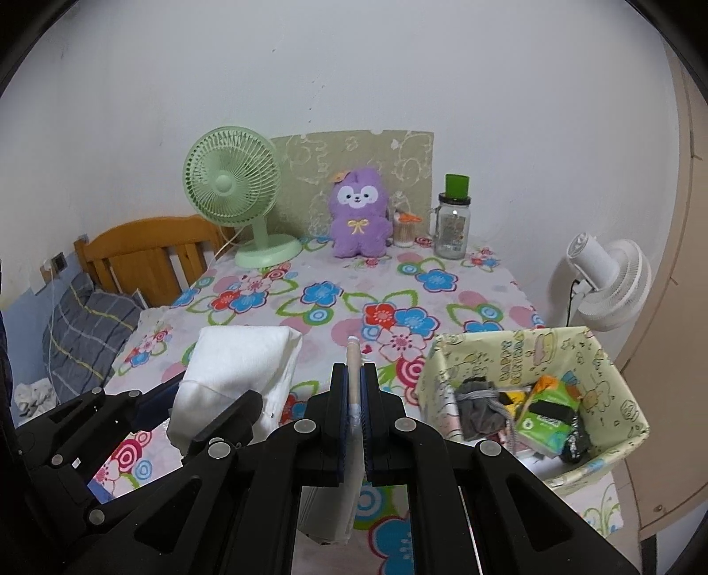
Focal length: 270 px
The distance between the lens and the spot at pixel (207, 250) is 774 mm.
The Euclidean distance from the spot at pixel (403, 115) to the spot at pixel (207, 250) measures 691 mm.
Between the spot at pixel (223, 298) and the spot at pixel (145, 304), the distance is 663 mm.
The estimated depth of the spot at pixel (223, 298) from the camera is 491 mm.
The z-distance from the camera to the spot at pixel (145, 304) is 848 mm.
